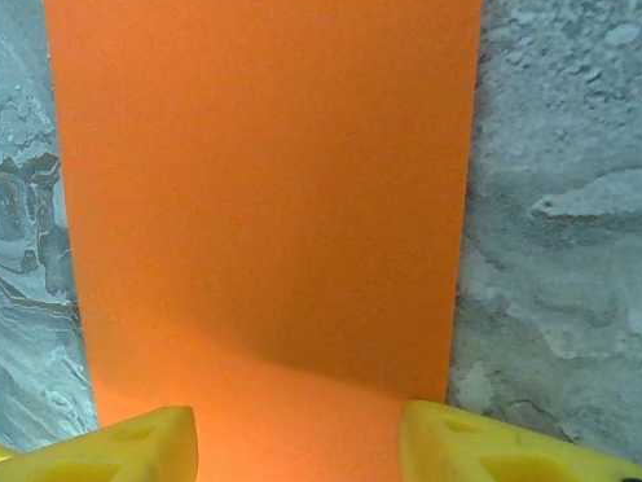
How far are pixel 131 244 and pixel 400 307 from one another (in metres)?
0.068

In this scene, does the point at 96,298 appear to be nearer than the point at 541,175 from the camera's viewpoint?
No

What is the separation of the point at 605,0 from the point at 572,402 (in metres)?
0.057

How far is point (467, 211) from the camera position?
80mm

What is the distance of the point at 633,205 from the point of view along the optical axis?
6.9 cm

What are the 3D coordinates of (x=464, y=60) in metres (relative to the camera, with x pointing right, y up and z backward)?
(0.021, 0.026, -0.074)

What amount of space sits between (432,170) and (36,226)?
115 mm

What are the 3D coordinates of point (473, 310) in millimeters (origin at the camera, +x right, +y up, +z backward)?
(25, -11, -84)

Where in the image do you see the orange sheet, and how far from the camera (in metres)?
(268, 158), 0.094 metres

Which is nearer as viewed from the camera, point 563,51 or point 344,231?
point 563,51

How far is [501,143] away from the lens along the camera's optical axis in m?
0.075

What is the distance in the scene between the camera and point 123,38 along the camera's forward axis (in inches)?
4.13

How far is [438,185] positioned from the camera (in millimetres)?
80

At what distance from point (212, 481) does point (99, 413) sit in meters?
0.044

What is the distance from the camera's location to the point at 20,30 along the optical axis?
0.122 m

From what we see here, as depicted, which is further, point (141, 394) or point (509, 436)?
point (141, 394)

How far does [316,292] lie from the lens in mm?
96

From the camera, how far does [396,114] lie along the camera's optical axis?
3.15 inches
